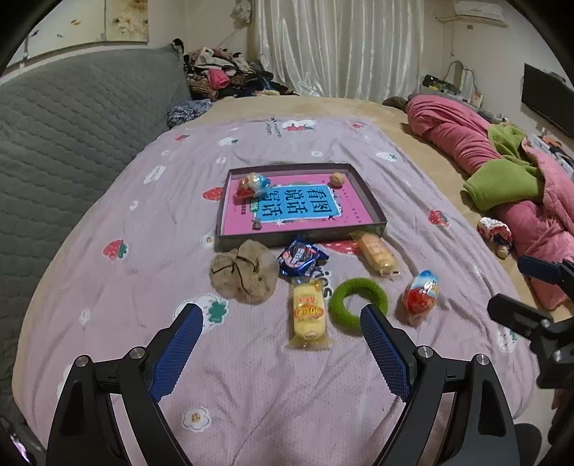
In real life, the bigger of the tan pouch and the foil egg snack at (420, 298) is the tan pouch.
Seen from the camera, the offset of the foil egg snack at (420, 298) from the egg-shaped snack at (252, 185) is 24.1 centimeters right, 19.2 centimeters down and 19.7 centimeters back.
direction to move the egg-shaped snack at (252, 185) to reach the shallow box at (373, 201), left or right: right
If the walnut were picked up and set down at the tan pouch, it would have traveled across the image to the left.
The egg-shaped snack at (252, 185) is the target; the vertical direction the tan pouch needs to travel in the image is up.
